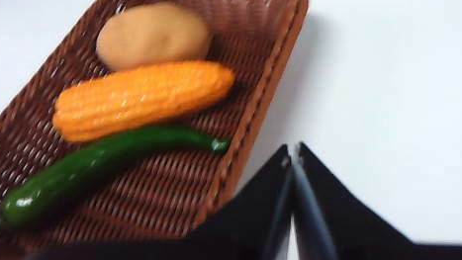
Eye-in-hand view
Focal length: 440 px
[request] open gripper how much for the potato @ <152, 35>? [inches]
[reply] 2.0 inches
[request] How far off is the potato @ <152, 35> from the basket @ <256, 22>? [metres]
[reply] 0.102 metres
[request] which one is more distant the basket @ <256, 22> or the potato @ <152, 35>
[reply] the basket
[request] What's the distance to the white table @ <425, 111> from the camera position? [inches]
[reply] 14.6 inches
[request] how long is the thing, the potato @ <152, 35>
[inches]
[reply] 3.6 inches
